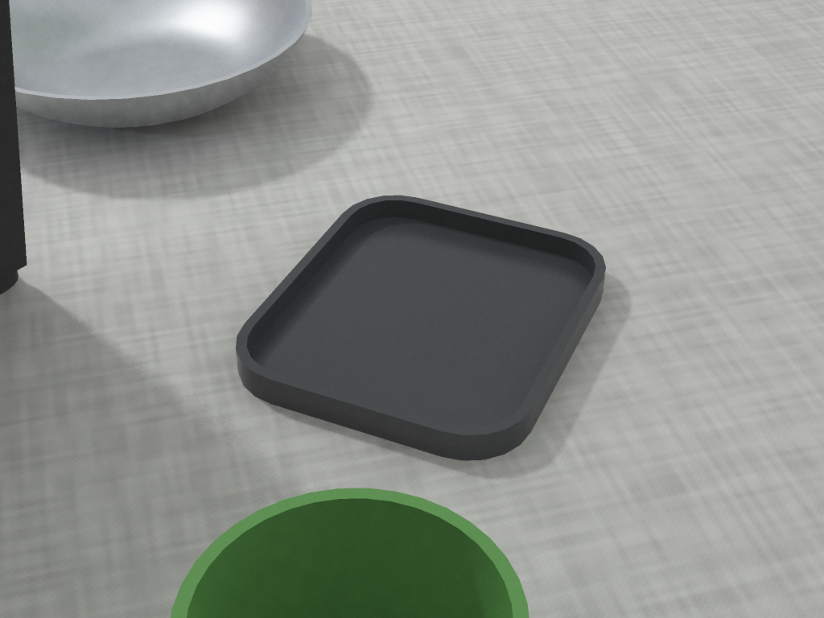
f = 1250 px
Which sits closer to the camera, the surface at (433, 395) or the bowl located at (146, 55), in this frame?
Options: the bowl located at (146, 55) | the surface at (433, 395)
the surface at (433, 395)
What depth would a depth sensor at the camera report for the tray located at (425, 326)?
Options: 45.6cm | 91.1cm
45.6cm
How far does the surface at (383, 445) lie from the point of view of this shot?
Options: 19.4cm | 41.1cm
41.1cm
